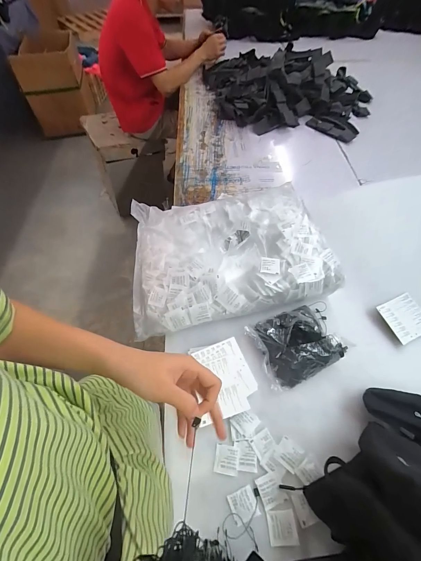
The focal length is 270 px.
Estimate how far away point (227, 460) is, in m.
0.441
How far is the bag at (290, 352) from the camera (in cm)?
53.3
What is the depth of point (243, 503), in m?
0.408
